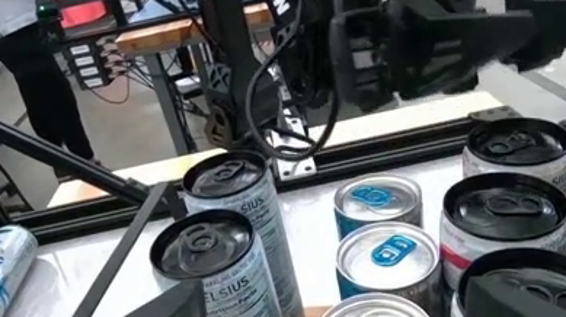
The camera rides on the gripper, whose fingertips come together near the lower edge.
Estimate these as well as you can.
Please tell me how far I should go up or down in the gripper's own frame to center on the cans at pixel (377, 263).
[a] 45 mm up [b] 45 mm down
b
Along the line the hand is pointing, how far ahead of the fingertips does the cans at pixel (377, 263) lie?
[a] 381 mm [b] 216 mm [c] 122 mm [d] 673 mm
c
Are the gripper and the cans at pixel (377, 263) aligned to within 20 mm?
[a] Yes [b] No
b
